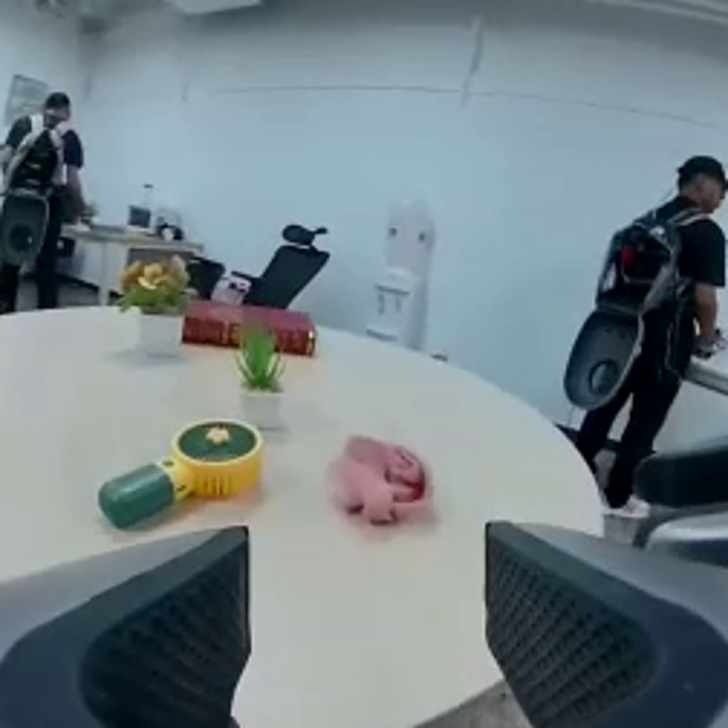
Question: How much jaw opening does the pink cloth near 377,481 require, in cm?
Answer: roughly 8.7 centimetres

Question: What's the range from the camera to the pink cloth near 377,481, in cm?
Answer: roughly 35.4 centimetres

